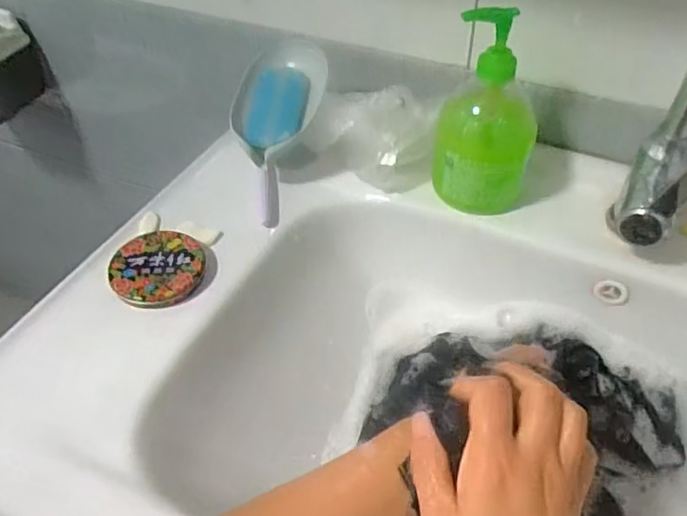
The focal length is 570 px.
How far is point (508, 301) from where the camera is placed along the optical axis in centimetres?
52.5

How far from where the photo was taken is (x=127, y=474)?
368 millimetres

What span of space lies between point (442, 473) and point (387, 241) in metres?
0.274

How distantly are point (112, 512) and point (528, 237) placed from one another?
387 mm

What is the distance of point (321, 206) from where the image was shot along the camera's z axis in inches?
20.58

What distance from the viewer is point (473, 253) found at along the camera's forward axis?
1.735ft

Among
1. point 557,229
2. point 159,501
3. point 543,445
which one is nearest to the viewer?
point 543,445

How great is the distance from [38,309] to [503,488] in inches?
14.15

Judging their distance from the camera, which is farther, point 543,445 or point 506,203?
point 506,203

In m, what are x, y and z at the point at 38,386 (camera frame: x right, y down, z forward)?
(-0.208, 0.088, 0.400)

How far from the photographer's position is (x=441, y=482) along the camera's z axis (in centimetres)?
29.4

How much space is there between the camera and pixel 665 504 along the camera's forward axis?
433 millimetres

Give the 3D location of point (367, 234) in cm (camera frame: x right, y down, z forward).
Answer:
(2.3, -2.3, 53.4)

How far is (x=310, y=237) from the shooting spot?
0.517m

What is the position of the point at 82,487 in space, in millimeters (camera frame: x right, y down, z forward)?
(-161, 142, 361)

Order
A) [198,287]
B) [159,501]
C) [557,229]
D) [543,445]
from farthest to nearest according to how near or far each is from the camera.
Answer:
[557,229], [198,287], [159,501], [543,445]

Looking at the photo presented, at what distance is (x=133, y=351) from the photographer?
427mm

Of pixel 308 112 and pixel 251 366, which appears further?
pixel 308 112

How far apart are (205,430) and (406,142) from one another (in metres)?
0.293

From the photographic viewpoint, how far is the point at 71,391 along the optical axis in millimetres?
404

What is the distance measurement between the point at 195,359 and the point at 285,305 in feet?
0.332

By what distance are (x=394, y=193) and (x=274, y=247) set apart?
12.1 cm

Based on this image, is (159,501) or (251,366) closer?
(159,501)
